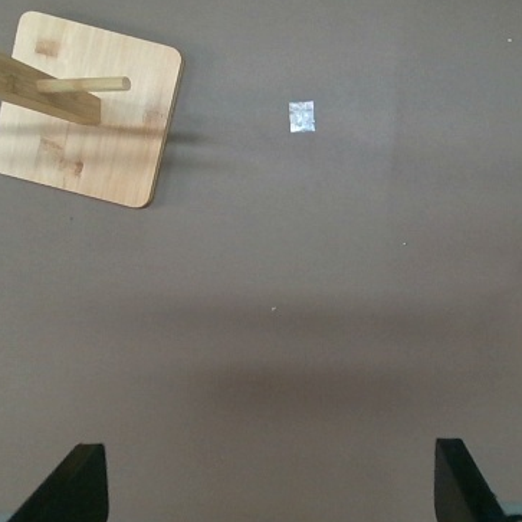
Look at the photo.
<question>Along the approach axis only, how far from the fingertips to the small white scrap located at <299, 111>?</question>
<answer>15.7 inches forward.</answer>
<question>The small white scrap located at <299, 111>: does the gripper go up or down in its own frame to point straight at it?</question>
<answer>Up.</answer>
